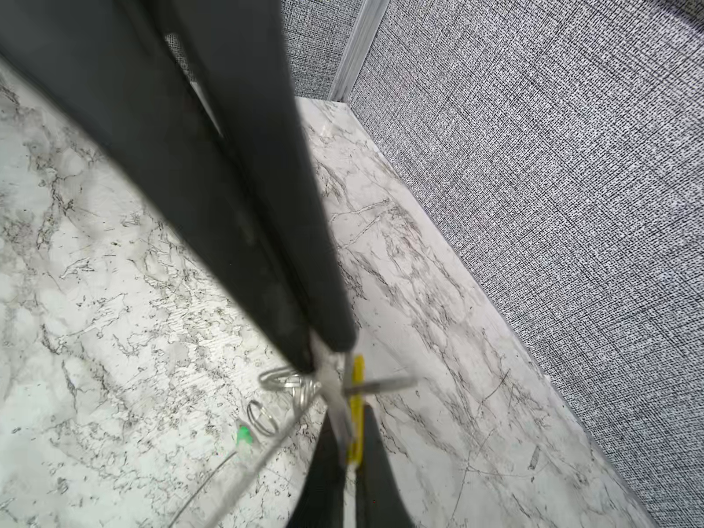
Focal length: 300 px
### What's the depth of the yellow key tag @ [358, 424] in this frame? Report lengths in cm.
8.2 cm

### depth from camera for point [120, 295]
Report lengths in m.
0.321 m

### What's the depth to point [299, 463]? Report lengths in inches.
12.3 in

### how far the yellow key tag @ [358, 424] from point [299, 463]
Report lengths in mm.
281 mm

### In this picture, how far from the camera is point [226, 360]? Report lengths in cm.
33.3 cm

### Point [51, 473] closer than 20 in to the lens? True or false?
true

